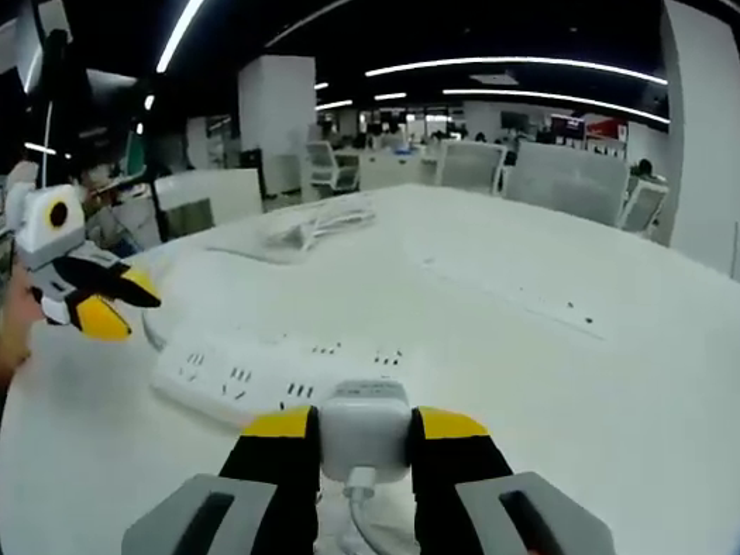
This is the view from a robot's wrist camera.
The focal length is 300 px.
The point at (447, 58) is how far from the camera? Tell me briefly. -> Approximately 357 cm.
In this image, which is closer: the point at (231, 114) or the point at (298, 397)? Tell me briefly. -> The point at (298, 397).
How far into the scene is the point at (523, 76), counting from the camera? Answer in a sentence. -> That's 341 cm.
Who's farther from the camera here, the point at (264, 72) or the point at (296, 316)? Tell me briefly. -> Farther: the point at (264, 72)
